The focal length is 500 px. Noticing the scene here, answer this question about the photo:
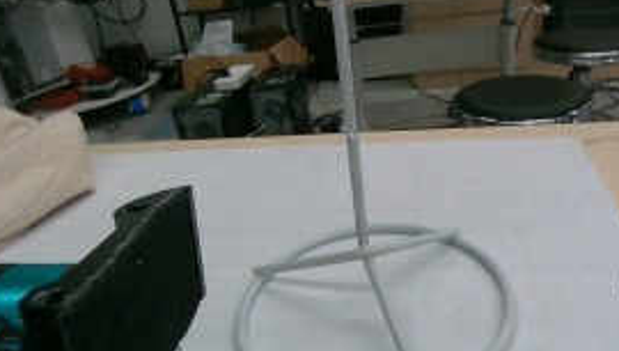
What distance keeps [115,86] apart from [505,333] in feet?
9.58

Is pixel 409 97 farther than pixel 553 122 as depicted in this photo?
Yes

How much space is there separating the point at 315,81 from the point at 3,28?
154.7cm

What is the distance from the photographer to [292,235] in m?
0.33

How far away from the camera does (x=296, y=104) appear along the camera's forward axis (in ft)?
6.22

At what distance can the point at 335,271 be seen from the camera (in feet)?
0.94

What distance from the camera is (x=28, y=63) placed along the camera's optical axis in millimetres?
2846

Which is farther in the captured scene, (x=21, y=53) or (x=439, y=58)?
(x=21, y=53)

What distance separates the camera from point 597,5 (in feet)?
7.21

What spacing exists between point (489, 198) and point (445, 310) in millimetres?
112

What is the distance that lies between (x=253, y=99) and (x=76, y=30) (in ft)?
5.62

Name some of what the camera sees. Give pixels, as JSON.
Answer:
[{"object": "upright post", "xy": [347, 88]}]

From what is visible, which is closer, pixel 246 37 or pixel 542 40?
pixel 542 40

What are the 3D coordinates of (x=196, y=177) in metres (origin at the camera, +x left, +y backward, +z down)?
(0.092, -0.422, 0.002)

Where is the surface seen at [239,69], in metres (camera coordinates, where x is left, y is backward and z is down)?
(0.251, -1.883, -0.387)

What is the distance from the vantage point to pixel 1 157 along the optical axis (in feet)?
1.38

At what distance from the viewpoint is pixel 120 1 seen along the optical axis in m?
3.26

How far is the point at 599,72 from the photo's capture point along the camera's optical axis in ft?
7.59
